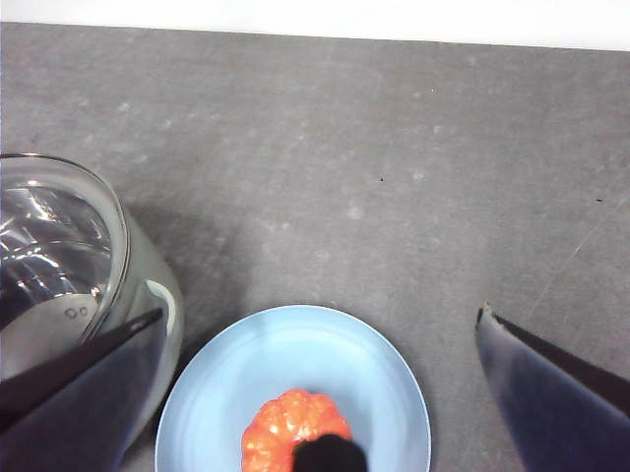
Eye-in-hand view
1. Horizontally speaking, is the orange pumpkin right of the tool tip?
nope
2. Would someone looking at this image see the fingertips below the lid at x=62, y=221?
yep
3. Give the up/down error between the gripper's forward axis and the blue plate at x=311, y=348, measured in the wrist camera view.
down: 6.2 inches
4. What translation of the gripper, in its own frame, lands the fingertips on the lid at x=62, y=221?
left: 8.4 inches / down: 2.0 inches / forward: 9.1 inches
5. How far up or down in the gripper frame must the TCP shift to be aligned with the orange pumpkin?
down: 5.8 inches
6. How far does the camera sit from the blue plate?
approximately 15.0 inches
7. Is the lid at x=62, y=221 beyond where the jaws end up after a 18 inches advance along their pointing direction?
nope
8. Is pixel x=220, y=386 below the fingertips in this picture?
yep
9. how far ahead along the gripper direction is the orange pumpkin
approximately 4.6 inches
